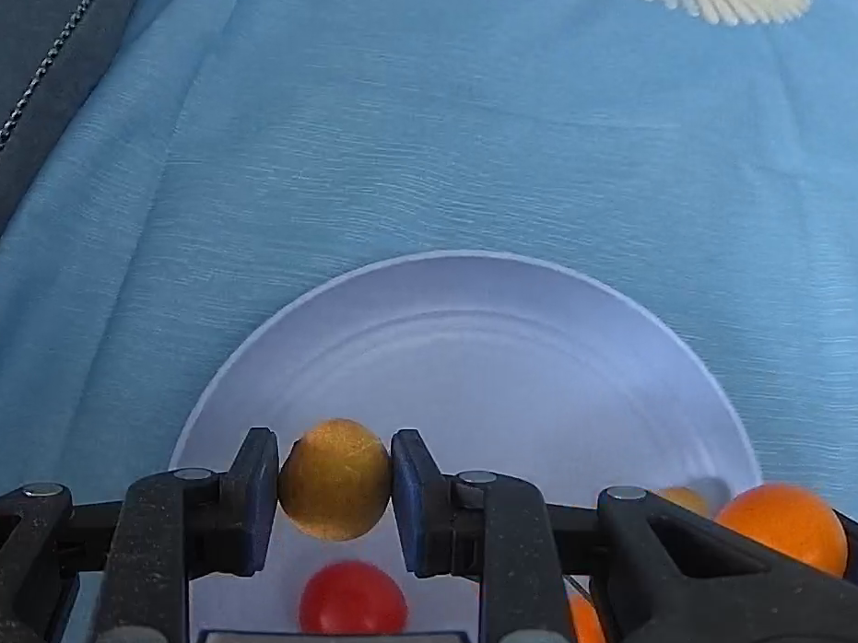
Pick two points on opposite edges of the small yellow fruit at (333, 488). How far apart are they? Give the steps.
Physical size ≈ 2.4 cm
Opposite edges: (309, 535), (365, 428)
Size in the image = √((365 − 309)² + (535 − 428)²) = 121 px
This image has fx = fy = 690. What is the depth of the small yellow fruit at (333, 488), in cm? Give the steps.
Depth = focal length × physical size / size in the image = 690 × 2.4 / 121 = 13.7 cm
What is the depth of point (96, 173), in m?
0.265
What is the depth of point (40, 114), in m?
0.265
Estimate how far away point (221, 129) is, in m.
0.286
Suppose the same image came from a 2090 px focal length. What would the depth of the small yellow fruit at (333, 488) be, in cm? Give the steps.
Depth = focal length × physical size / size in the image = 2090 × 2.4 / 121 = 41.5 cm
